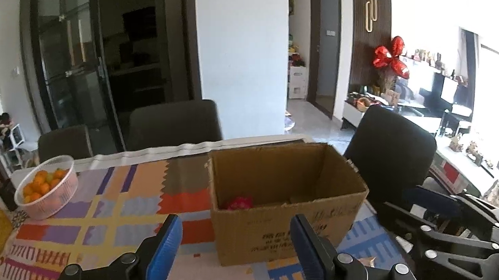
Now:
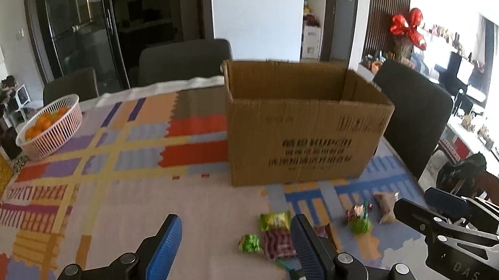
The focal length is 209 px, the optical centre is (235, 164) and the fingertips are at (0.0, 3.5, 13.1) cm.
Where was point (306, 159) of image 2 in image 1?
[285, 244]
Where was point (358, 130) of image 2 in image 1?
[333, 216]
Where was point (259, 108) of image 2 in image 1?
[239, 216]
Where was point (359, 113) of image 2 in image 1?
[333, 204]
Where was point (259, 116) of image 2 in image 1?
[240, 221]
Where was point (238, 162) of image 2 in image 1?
[225, 251]
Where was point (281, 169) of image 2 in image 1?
[263, 252]
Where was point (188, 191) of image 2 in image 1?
[182, 270]
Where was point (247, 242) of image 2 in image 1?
out of view
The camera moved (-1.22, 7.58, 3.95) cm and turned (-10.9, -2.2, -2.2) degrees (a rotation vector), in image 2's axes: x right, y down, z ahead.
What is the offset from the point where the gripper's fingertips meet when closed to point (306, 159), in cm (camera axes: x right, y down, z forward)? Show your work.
Same point in image 1: (285, 244)
Lens distortion: too large to triangulate
Estimated depth ≈ 28.0 cm
Right of the camera ≈ 9.8 cm
Down from the camera ≈ -0.7 cm
From the fingertips = (right, down, depth) - fingertips = (9.8, -0.7, 28.0) - (0.0, 3.5, 13.1) = (9.8, -4.2, 14.9) cm
If I closed now, would that point be between the fingertips? no
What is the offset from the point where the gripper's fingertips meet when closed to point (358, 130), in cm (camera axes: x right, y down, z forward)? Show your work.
Same point in image 1: (333, 216)
Lens distortion: too large to triangulate
Estimated depth ≈ 24.2 cm
Right of the camera ≈ 16.3 cm
Down from the camera ≈ -4.6 cm
From the fingertips = (right, down, depth) - fingertips = (16.3, -4.6, 24.2) - (0.0, 3.5, 13.1) = (16.3, -8.1, 11.1) cm
If I closed now, would that point be between the fingertips? no
